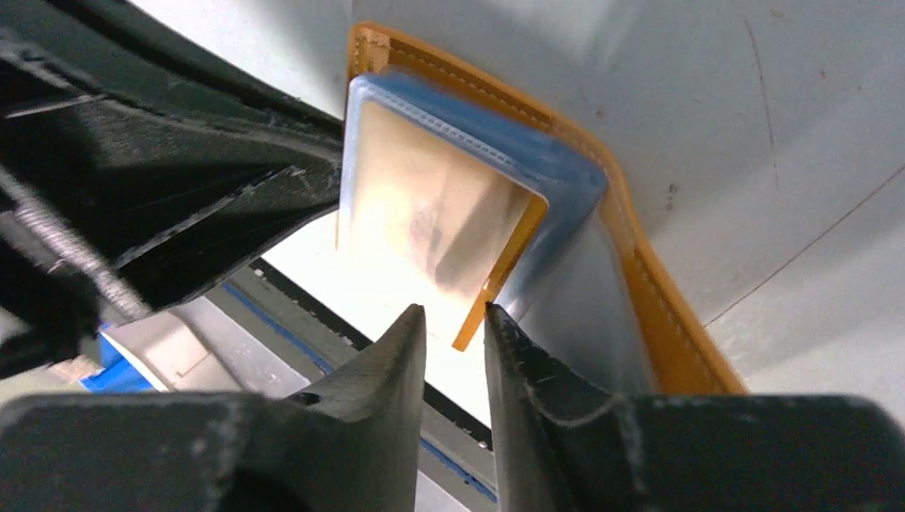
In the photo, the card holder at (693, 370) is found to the right of the gripper.
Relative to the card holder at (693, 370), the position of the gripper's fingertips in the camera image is higher.
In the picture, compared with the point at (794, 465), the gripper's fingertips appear higher.
